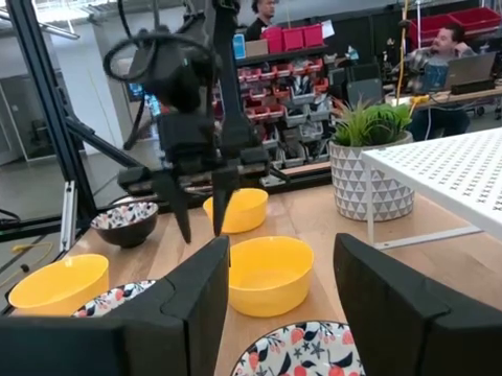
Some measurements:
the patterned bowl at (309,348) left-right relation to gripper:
right
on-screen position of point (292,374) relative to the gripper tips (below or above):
below
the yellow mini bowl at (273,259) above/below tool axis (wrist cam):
down: 186 millimetres
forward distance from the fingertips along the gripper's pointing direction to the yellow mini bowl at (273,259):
290 millimetres
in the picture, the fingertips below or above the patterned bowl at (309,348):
above
